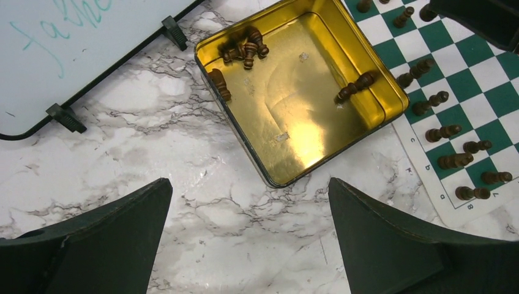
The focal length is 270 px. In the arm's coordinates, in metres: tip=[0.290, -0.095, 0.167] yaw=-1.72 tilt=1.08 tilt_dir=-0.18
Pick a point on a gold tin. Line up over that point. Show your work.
Gold tin: pixel (294, 123)
Where the gripper would land: (246, 195)
Gap right in the picture ≈ 0.056 m
Gap up in the picture ≈ 0.083 m
Picture right, in the arm's axes = (cos(yaw), sin(yaw)) = (cos(-1.72), sin(-1.72)) = (-0.149, -0.989)
Picture up, in the arm's axes = (-sin(yaw), cos(yaw)) = (0.989, -0.149)
Move = gap right * picture right + gap up * picture up = 0.056 * (-0.149, -0.989) + 0.083 * (0.989, -0.149) = (0.074, -0.068) m
Target = tip + move = (0.290, -0.095) + (0.074, -0.068) = (0.364, -0.163) m
Length of the move = sqrt(0.074^2 + (-0.068)^2) = 0.100 m
Already lined up (within 0.02 m)? 0.100 >= 0.02, so no
